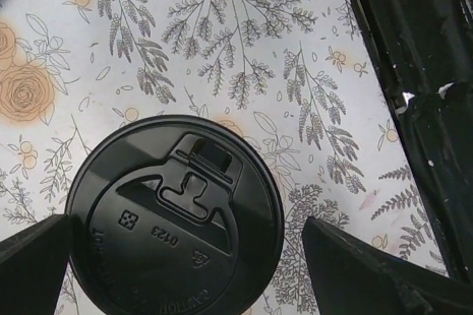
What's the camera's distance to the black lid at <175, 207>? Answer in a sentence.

From the lens, the black lid at <175, 207> is about 15.1 cm away.

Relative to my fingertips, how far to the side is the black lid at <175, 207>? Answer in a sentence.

I need to move sideways to line up with the black lid at <175, 207>, and the move is 0.5 cm left.

